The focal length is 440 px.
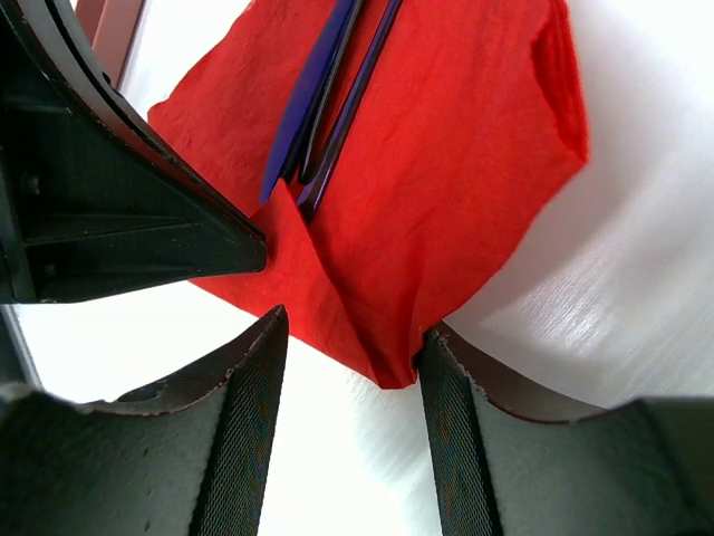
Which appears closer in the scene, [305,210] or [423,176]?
[423,176]

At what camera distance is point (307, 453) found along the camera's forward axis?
0.567 ft

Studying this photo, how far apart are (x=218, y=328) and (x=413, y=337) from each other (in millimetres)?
109

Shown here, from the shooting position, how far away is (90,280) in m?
0.15

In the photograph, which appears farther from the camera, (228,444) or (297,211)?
(297,211)

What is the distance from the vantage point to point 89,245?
5.64 inches

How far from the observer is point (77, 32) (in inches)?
5.33

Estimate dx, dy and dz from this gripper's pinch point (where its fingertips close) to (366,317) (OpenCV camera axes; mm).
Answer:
(6, 0, 6)

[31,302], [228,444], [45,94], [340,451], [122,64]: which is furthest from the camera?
[122,64]

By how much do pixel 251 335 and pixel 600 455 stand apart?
9.2 cm

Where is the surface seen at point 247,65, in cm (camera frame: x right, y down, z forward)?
(-5.5, -9.9, 21.3)

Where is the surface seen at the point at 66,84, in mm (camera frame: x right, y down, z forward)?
(-75, -47, 111)

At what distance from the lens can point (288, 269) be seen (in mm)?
172

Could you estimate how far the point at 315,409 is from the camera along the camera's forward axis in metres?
0.17

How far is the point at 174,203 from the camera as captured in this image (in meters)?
0.14

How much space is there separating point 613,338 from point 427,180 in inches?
2.93

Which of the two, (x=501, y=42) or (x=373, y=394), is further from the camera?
(x=373, y=394)

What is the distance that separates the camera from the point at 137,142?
13.5cm

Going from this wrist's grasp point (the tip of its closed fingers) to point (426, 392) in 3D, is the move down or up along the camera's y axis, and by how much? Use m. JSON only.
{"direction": "down", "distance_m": 0.021}

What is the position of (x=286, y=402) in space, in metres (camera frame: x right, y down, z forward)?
(-0.030, 0.056, 0.182)

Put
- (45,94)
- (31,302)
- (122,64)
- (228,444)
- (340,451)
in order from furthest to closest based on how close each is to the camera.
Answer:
(122,64)
(340,451)
(31,302)
(45,94)
(228,444)

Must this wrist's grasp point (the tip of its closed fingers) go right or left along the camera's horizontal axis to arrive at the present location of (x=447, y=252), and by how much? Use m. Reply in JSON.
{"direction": "right", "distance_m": 0.031}

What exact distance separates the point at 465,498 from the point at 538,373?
0.06m

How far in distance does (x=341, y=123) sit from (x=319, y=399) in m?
0.11

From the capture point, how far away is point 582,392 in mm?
123

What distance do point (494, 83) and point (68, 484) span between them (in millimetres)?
143

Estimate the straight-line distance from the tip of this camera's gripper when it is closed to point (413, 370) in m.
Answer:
0.03
